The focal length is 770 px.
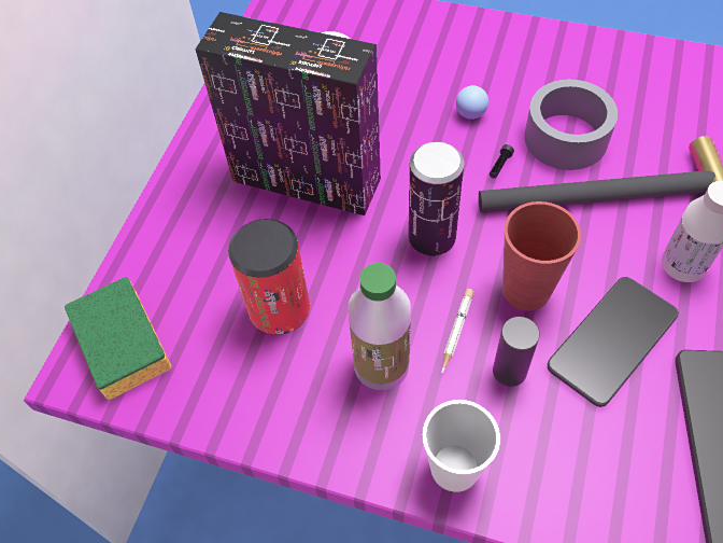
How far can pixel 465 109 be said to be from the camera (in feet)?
3.055

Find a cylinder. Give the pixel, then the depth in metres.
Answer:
[515, 350], 0.699 metres

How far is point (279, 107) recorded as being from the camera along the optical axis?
77.5cm

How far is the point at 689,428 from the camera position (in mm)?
725

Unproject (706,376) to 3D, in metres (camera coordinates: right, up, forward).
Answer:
(0.334, -0.102, 0.749)

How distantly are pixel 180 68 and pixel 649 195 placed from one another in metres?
0.774

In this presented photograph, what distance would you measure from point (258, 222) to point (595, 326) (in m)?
0.356

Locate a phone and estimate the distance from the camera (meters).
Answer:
(612,340), 0.777 meters

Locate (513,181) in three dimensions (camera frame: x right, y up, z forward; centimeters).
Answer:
(17.8, 10.5, 90.1)

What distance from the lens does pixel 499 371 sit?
2.457 ft

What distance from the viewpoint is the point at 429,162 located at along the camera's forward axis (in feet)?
2.456

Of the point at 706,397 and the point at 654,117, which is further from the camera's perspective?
the point at 654,117

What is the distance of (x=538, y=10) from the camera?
225.3 centimetres

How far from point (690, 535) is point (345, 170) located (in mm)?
480

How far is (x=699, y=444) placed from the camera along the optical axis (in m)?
0.713

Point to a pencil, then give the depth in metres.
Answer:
(457,326), 0.792 metres

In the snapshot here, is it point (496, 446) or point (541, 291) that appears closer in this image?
point (496, 446)

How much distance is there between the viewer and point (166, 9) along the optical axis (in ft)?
3.846

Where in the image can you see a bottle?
[702,233]

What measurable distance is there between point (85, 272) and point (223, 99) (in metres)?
0.454

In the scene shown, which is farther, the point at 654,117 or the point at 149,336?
the point at 654,117
